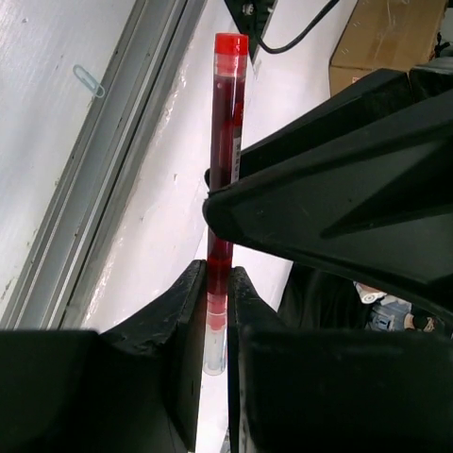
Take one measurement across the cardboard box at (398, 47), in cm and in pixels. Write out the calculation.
True span: about 16.6 cm
Opposite edges: (337, 47), (433, 47)
Apparent span = 433 - 337 = 96 px
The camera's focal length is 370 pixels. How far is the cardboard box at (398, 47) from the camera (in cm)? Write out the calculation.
Depth = focal length * true span / apparent span = 370 * 16.6 / 96 = 64.0 cm
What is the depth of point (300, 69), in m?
0.583
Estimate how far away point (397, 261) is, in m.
0.113
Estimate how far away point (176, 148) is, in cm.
34.5
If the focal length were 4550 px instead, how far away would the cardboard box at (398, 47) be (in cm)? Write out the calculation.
Depth = focal length * true span / apparent span = 4550 * 16.6 / 96 = 786.8 cm
